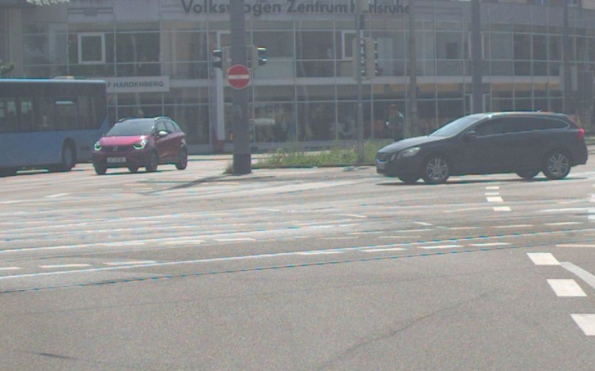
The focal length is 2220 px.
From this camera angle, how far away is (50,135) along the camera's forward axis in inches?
2618

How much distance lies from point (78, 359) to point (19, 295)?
4585 millimetres

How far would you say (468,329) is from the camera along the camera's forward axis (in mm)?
16160

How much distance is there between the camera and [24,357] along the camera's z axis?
14217mm

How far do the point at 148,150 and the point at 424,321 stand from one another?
45515 mm

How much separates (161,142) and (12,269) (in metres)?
40.1

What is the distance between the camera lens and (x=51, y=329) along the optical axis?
1604 cm

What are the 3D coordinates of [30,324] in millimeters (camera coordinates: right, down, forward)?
(-1960, 1015, 16410)

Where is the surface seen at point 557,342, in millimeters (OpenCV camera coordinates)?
(1792, 1080, 15238)

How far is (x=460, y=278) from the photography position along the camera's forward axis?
65.4ft

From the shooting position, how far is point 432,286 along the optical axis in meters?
19.4

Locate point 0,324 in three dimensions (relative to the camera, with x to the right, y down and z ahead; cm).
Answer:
(-218, 102, 1641)

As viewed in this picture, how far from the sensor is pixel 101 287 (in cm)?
1929

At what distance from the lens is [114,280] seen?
65.8ft

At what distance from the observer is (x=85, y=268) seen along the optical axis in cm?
2188
